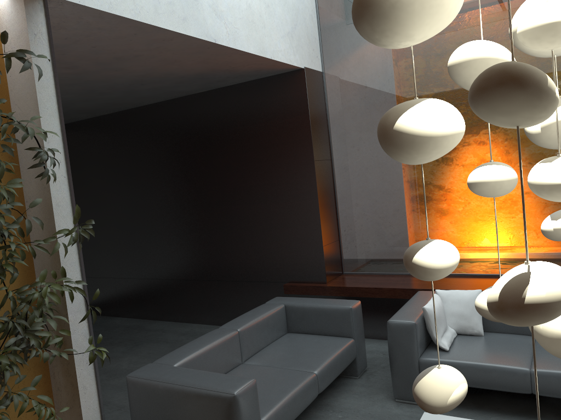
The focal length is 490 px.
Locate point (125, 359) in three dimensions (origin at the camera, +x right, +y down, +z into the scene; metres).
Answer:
(-1.75, 1.68, 5.47)

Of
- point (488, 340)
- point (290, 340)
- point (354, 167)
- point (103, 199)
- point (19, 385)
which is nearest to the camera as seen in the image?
point (19, 385)

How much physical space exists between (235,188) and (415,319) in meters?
2.94

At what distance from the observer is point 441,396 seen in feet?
2.27

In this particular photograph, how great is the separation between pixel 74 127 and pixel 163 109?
184cm

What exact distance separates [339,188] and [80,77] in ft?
9.91

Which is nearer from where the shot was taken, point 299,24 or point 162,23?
point 162,23

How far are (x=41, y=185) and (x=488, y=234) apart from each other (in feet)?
13.7

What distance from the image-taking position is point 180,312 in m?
6.67

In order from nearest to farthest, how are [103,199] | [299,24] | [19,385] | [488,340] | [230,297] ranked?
[19,385] < [488,340] < [299,24] < [230,297] < [103,199]

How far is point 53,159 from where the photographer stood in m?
2.48

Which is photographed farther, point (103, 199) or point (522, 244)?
point (103, 199)

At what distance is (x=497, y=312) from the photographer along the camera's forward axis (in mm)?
471

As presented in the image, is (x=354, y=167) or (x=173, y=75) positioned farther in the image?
(x=354, y=167)

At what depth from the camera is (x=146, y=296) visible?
697 centimetres

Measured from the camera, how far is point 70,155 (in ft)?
24.4

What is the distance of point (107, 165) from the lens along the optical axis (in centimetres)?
706

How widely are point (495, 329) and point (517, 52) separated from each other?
2.63 meters

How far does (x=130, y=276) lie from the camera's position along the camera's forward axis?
7084 millimetres

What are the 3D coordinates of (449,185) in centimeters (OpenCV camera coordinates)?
(178, -26, 512)

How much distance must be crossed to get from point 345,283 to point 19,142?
379cm

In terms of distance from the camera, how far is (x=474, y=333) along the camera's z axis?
3959 mm

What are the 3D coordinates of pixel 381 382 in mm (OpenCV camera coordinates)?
(867, 1491, 4190)
